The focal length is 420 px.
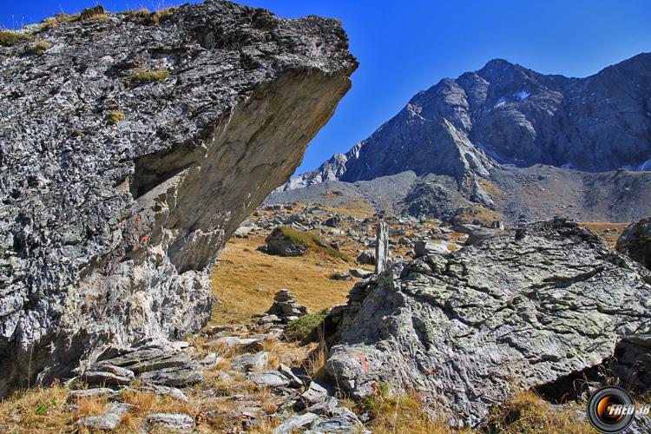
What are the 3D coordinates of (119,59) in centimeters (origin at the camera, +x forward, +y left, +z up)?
(1045, 518, 396)

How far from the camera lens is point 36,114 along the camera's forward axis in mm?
8727

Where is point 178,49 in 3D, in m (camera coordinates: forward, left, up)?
(10.99, 3.89, 4.45)

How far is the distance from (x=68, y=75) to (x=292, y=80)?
17.4 ft

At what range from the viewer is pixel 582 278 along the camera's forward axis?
9602 mm

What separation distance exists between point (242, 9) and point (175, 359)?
946 centimetres

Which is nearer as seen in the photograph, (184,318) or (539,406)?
(539,406)

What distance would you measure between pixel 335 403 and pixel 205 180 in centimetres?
691

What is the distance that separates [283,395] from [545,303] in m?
5.86

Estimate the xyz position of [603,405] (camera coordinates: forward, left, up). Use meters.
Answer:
(6.43, -4.30, -2.92)

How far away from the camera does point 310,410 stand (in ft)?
20.7

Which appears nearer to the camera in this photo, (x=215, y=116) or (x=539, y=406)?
(x=539, y=406)

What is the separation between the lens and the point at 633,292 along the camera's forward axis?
927 cm

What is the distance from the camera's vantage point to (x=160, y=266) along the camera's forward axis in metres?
10.7

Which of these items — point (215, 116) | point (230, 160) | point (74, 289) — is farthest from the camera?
point (230, 160)

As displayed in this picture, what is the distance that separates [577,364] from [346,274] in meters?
27.5

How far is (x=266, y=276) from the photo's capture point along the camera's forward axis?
29953 mm

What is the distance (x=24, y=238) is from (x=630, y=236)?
20.9m

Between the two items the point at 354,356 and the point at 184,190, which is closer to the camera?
the point at 354,356

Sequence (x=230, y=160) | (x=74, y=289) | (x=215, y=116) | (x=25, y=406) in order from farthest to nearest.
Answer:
(x=230, y=160) > (x=215, y=116) > (x=74, y=289) > (x=25, y=406)

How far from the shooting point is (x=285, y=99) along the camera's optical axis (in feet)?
36.8

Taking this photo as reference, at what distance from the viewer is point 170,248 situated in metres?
11.7

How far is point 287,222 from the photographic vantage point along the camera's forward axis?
77.9 meters
